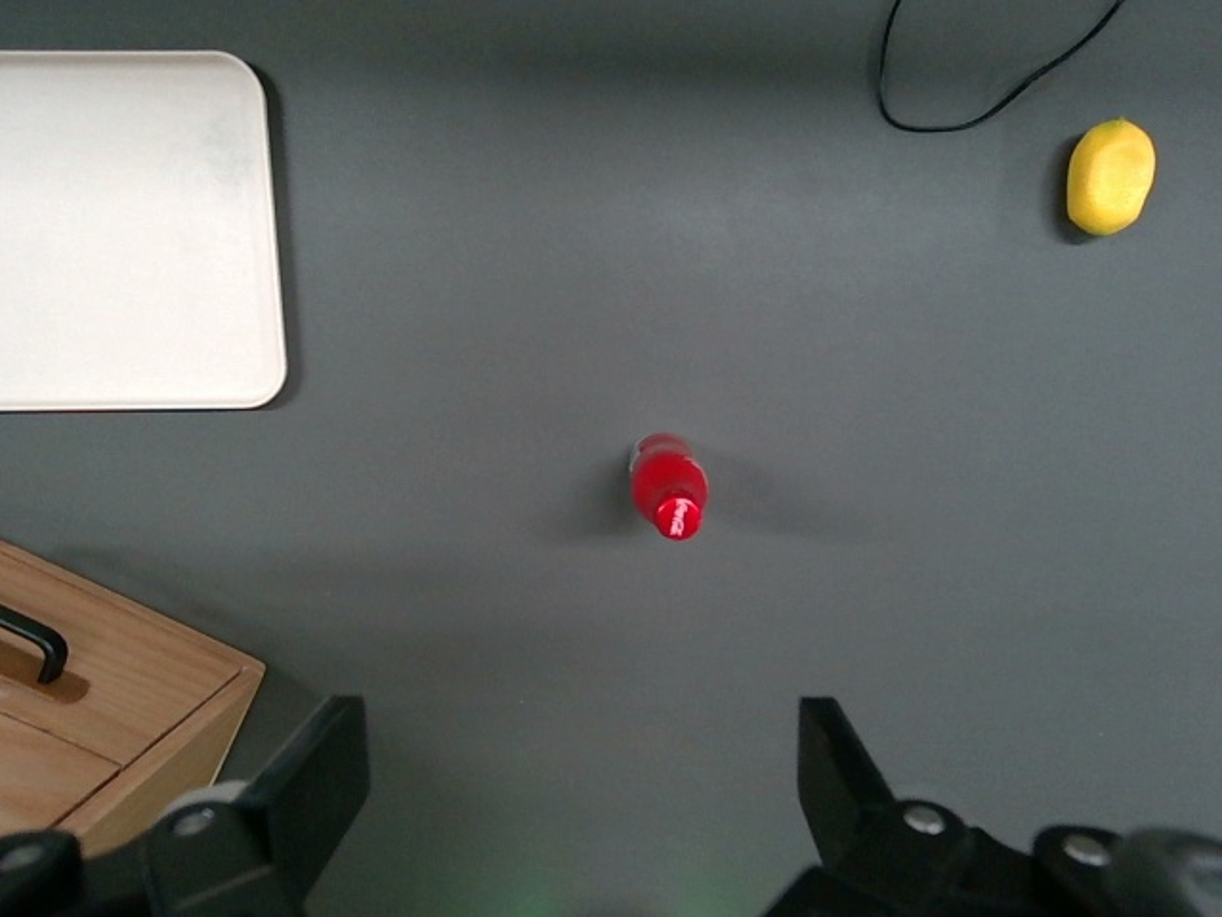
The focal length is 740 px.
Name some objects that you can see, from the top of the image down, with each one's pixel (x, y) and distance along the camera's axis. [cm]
- yellow lemon: [1112, 170]; 54.6 cm
- white tray: [138, 247]; 57.9 cm
- red bottle: [669, 486]; 48.0 cm
- wooden drawer box: [146, 709]; 53.2 cm

